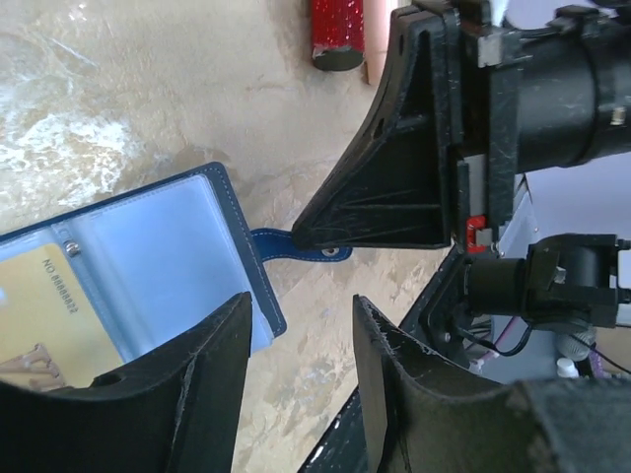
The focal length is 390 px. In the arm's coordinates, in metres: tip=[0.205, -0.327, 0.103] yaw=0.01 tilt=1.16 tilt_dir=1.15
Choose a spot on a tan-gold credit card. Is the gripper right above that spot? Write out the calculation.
Tan-gold credit card: at (55, 344)
Where the gripper would land: (209, 300)
Error right in the picture ≈ -0.065 m
Error up in the picture ≈ -0.017 m
Picture right, in the arm's axes = (cos(yaw), sin(yaw)) = (cos(0.01), sin(0.01)) = (1.000, 0.010)
Picture up, in the arm's axes = (-sin(yaw), cos(yaw)) = (-0.010, 1.000)
Move = error right × picture right + error up × picture up = -0.065 × (1.000, 0.010) + (-0.017) × (-0.010, 1.000) = (-0.065, -0.018) m
New position = tip + move = (0.205, -0.327) + (-0.065, -0.018) = (0.140, -0.345) m
Distance to move = √((-0.065)² + (-0.018)²) = 0.067 m
Lined up (within 0.02 m)? 0.067 ≥ 0.02, so no
